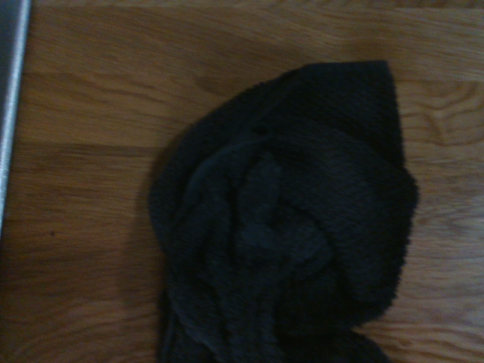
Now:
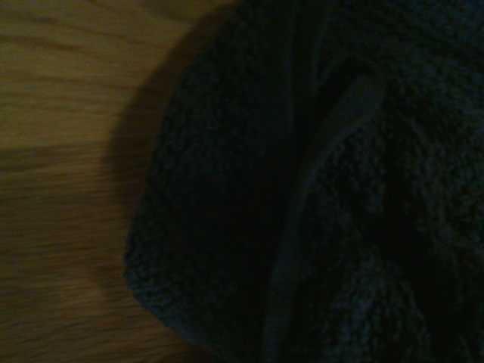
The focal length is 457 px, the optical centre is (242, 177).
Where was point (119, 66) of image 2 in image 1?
[182, 112]
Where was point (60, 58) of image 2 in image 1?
[155, 106]
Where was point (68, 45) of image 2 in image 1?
[159, 100]
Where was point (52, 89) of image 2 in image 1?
[148, 120]
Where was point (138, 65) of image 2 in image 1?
[191, 112]
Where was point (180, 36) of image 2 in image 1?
[214, 100]
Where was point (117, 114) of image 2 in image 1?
[177, 135]
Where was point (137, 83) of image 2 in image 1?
[189, 121]
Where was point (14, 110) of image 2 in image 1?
[129, 128]
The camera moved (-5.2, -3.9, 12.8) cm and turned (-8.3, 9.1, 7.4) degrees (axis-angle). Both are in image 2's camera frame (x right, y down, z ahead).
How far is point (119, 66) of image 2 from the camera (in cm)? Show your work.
Same point in image 1: (182, 112)
Lens distortion: small
With the camera's turn undone = (182, 112) rotated by (8.3, -9.1, -7.4) degrees = (90, 53)
Disparity in x = 90 - 119 = -29 px
Pixels from centre = 90 - 242 = -152 px
Depth = (focal length * move right - pixels from centre * move ahead) / disparity = (457 * (-5.2) - (-152) * 12.8) / (-29) = (-2376.4 - (-1945.6)) / (-29) = -430.8 / (-29) = 14.9 cm
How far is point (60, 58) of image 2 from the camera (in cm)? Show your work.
Same point in image 1: (155, 106)
Lens distortion: small
With the camera's turn undone = (155, 106) rotated by (8.3, -9.1, -7.4) degrees = (59, 49)
Disparity in y = 49 - 58 = -9 px, too small to triangulate
Estimated depth: about 14.8 cm
